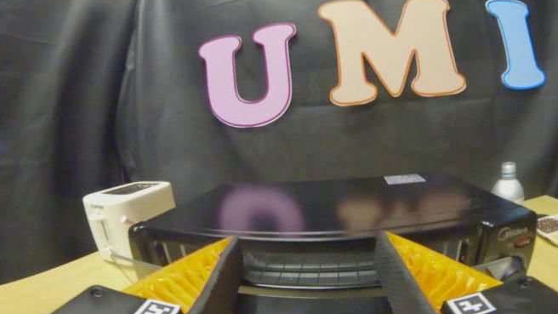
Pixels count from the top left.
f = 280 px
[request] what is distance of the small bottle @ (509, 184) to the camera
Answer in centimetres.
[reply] Roughly 34.0 centimetres.
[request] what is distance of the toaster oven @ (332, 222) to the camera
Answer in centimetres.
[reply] Roughly 20.8 centimetres.
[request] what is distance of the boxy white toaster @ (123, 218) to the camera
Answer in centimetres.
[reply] Roughly 43.1 centimetres.
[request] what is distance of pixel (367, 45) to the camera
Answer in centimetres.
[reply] Roughly 60.4 centimetres.
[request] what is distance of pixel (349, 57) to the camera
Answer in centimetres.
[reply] Roughly 62.2 centimetres.
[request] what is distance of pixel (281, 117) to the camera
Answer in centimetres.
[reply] Roughly 69.8 centimetres.
